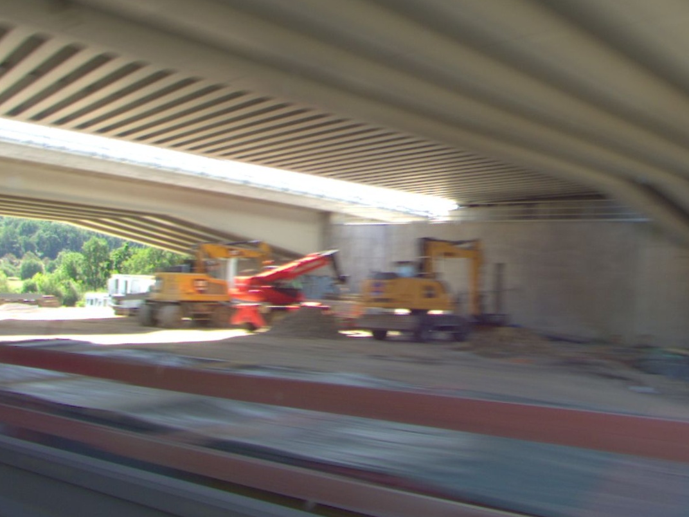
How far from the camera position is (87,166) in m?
29.3

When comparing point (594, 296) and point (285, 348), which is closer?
point (285, 348)

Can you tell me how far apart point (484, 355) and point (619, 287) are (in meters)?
12.5

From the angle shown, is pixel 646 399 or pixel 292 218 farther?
pixel 292 218

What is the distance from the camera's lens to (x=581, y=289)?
2888 centimetres

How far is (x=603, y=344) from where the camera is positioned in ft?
89.4

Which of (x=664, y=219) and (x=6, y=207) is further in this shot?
(x=6, y=207)

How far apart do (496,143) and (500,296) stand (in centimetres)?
1624

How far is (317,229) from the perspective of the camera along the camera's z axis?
128 feet

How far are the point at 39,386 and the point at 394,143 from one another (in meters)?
16.0

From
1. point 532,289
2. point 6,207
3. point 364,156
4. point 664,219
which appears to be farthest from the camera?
point 6,207

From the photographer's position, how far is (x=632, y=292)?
2748cm

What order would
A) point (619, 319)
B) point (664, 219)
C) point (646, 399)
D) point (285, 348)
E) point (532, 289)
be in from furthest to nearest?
1. point (532, 289)
2. point (619, 319)
3. point (664, 219)
4. point (285, 348)
5. point (646, 399)

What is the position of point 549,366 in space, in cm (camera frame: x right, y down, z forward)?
(555, 281, 1657)

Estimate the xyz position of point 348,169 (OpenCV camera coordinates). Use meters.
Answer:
(0.22, -3.84, 28.59)

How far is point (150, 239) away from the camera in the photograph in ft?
140

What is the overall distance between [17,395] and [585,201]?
1060 inches

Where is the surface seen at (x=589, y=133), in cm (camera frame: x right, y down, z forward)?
(523, -256, 1305)

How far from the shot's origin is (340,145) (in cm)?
2342

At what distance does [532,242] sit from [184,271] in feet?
54.6

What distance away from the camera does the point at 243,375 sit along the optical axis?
30.6 ft

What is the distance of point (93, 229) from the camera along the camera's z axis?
40525mm

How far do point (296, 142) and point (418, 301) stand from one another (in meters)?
7.19
